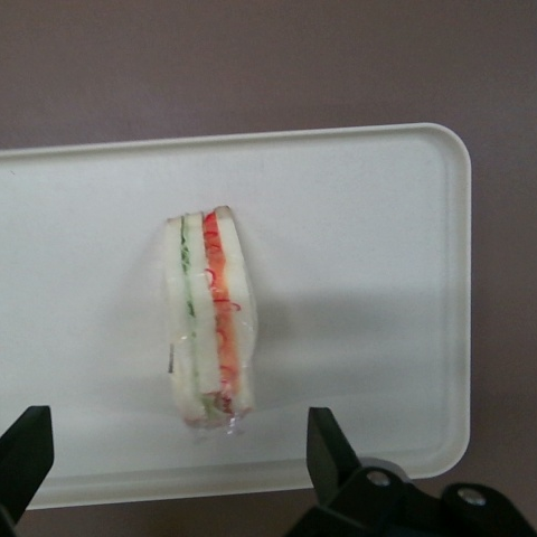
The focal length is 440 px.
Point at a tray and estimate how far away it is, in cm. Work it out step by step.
Location: (57, 224)
Opposite edges: (197, 137), (221, 493)
Apparent size = √((221 - 197)² + (493 - 137)²) = 357 px
Physical size ≈ 27.2 cm
Depth = focal length × physical size / apparent size = 440 × 27.2 / 357 = 33.5 cm
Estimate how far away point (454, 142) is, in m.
0.310
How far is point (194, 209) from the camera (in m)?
0.316
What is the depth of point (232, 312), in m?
0.268
